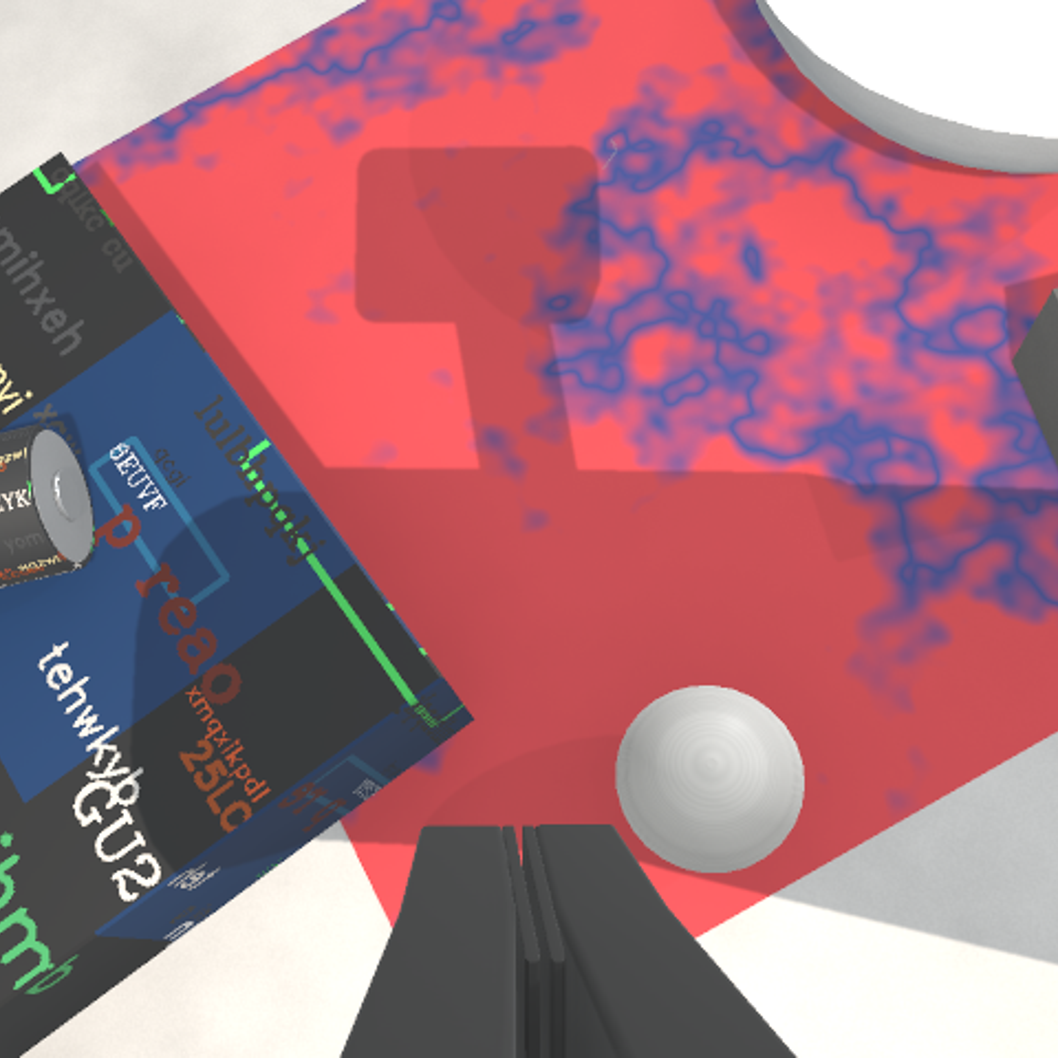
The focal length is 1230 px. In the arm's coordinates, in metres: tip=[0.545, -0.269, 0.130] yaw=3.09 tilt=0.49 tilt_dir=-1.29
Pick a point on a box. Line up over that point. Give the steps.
Box: at (20, 721)
Spot straight below the gripper: (585, 941)
Error right in the picture ≈ -0.120 m
Error up in the picture ≈ 0.046 m
Picture right, in the arm's axes = (cos(yaw), sin(yaw)) = (cos(3.09), sin(3.09)) = (-0.999, 0.052)
Picture up, in the arm's axes = (-sin(yaw), cos(yaw)) = (-0.052, -0.999)
Move = error right × picture right + error up × picture up = -0.120 × (-0.999, 0.052) + 0.046 × (-0.052, -0.999) = (0.117, -0.052) m
Goal = tip + move = (0.545, -0.269) + (0.117, -0.052) = (0.662, -0.321) m
Distance to move = √(0.117² + (-0.052)²) = 0.128 m
Already lined up (within 0.02 m)? 0.128 ≥ 0.02, so no
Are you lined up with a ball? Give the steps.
Ball: at (710, 779)
Spot straight below the gripper: (585, 941)
Error right in the picture ≈ 0.029 m
Error up in the picture ≈ 0.030 m
Picture right, in the arm's axes = (cos(yaw), sin(yaw)) = (cos(3.09), sin(3.09)) = (-0.999, 0.052)
Picture up, in the arm's axes = (-sin(yaw), cos(yaw)) = (-0.052, -0.999)
Move = error right × picture right + error up × picture up = 0.029 × (-0.999, 0.052) + 0.030 × (-0.052, -0.999) = (-0.031, -0.028) m
Goal = tip + move = (0.545, -0.269) + (-0.031, -0.028) = (0.514, -0.297) m
Distance to move = √((-0.031)² + (-0.028)²) = 0.042 m
Lined up (within 0.02 m)? 0.042 ≥ 0.02, so no
